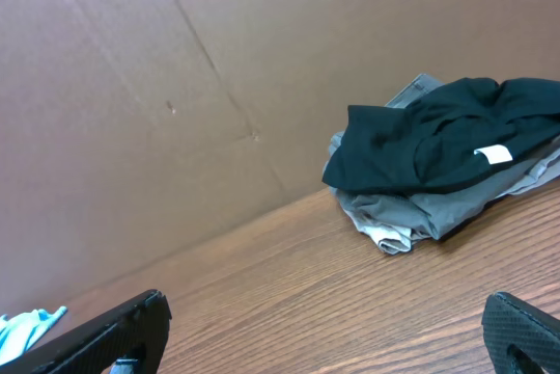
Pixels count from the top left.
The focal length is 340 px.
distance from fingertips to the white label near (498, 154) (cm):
33
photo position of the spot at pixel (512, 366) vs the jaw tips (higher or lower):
lower
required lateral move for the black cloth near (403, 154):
right
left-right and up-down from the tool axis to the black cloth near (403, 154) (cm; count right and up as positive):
9, -6
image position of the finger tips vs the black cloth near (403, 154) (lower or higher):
lower
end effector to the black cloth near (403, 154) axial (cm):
30
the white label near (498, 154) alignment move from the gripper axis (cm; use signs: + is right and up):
18, -5
